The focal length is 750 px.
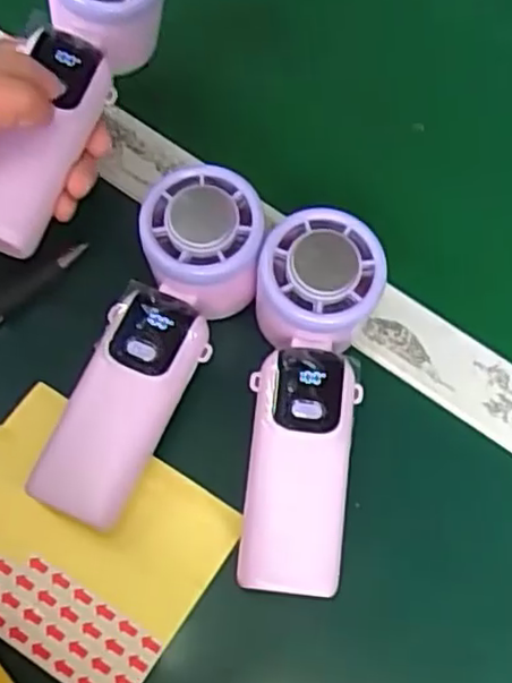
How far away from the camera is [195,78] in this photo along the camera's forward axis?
2.530 ft

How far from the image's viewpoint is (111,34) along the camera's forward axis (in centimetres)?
37.1

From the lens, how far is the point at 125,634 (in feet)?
1.010

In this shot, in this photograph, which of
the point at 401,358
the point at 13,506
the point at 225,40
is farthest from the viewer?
the point at 225,40

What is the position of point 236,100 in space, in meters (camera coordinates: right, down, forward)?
(-0.020, -0.246, 0.792)

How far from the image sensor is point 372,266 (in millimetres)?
334

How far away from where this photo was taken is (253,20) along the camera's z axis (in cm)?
70.6

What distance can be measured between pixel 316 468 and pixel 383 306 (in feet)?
0.348

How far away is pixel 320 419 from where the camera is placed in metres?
0.318

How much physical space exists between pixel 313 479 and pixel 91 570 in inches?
4.16

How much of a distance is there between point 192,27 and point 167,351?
1.629ft

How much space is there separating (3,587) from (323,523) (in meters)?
0.140

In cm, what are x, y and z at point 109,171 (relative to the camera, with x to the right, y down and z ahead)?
(-7.9, -9.0, 41.2)

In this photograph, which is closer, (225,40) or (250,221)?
(250,221)

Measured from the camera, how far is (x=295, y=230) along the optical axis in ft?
1.104

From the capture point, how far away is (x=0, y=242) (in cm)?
34.6

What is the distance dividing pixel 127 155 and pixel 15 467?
0.181 metres

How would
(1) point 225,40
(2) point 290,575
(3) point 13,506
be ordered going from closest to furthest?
(2) point 290,575 → (3) point 13,506 → (1) point 225,40

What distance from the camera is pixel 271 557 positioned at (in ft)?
0.997

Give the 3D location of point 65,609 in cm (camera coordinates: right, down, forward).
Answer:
(-8.2, 11.5, 31.1)

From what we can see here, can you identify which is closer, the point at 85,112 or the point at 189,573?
the point at 189,573

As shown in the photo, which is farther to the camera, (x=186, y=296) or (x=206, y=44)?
(x=206, y=44)

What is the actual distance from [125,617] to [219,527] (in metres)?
0.056
